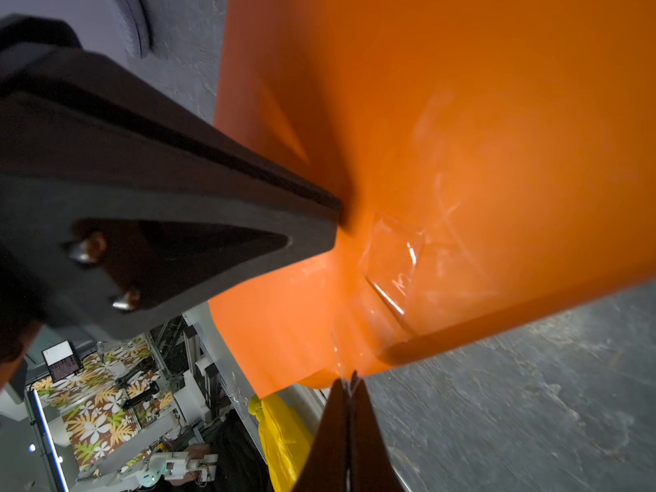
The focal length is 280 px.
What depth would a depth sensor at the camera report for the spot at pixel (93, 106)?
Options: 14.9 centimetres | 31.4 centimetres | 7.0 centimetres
7.0 centimetres
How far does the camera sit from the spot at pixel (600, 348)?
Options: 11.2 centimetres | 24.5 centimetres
11.2 centimetres
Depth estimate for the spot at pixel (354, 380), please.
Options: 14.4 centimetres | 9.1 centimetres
9.1 centimetres
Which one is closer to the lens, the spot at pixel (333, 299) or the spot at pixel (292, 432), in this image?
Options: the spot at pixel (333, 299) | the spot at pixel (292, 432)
the spot at pixel (333, 299)
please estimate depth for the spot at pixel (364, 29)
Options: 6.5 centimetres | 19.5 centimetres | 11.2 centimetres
6.5 centimetres
